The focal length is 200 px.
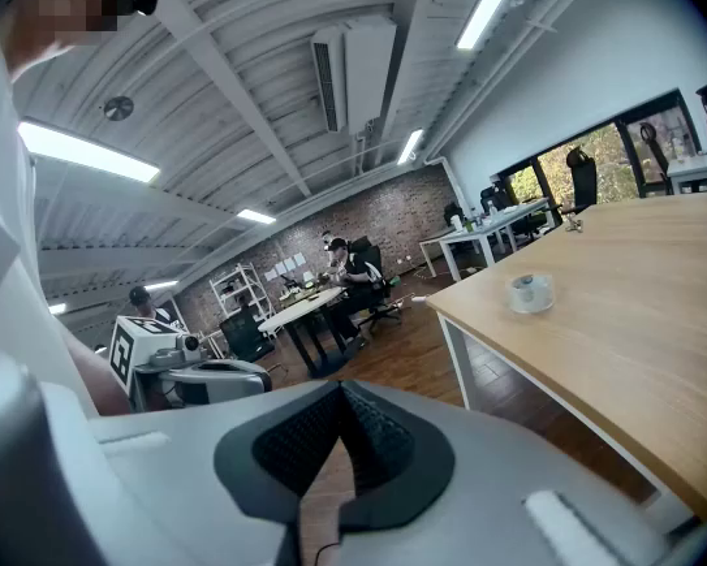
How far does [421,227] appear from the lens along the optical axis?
468.1cm

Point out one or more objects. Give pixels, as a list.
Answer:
- pale wooden bench [650, 320]

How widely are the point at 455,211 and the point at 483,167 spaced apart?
43.68 inches

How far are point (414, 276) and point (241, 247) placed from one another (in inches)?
167.04

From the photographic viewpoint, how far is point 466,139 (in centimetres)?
324.6

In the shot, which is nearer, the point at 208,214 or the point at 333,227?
the point at 208,214

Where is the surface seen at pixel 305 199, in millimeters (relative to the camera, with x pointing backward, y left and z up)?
(-4425, 1143, 2015)

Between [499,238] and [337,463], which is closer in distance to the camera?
[337,463]

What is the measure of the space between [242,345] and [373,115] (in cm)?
358.2

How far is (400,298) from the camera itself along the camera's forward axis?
10.645ft

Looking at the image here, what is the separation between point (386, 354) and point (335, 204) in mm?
3870

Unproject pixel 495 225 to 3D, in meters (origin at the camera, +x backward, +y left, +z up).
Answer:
(-1.591, -1.329, 0.533)

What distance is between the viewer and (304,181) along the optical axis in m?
3.516

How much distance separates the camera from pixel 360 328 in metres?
2.702

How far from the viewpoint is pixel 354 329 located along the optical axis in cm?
221.9

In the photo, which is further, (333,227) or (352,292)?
(333,227)

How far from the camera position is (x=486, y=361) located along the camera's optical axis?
1.234 metres

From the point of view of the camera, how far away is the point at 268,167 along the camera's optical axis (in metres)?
2.809
